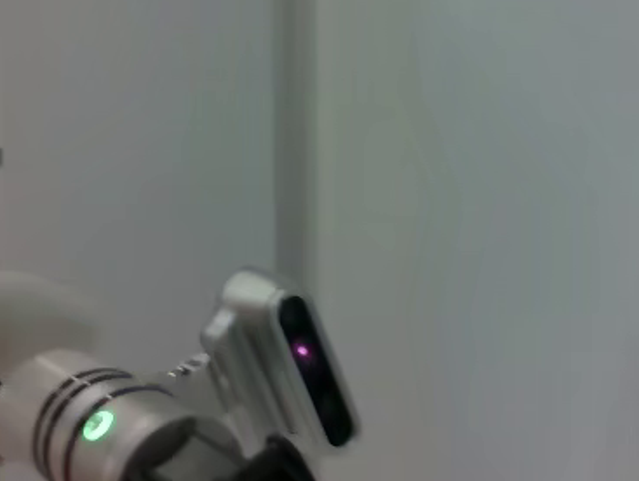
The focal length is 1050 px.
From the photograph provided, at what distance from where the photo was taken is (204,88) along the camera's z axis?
1517 mm

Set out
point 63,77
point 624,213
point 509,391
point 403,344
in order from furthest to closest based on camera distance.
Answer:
1. point 63,77
2. point 403,344
3. point 509,391
4. point 624,213

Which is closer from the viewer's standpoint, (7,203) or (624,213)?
(624,213)

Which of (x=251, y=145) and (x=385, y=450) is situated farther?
(x=251, y=145)

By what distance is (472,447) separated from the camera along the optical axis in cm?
100.9

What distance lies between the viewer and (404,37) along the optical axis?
3.897 ft

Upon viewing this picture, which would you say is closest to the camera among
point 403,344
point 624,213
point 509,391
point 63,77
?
point 624,213

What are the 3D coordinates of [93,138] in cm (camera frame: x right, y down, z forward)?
(-31.7, -14.4, 151.2)

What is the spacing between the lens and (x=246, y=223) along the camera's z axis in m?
1.53

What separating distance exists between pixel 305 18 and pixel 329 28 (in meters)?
0.13

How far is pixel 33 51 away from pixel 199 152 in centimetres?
26.6

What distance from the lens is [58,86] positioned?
4.951ft

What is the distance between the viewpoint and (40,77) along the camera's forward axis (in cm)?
150.8

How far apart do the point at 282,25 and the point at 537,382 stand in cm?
82.1

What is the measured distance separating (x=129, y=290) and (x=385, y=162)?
0.50m

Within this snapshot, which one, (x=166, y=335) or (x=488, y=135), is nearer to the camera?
(x=488, y=135)

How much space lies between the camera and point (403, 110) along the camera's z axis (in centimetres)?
114.1

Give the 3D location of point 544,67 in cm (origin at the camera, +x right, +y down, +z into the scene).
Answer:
(18.7, -14.5, 86.3)

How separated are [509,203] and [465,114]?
0.12 m

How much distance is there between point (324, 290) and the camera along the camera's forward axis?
55.21 inches

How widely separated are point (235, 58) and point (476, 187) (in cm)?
63.7

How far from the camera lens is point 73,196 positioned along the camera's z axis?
1514 mm

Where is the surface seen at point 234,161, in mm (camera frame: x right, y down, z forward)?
(-122, -114, 1524)
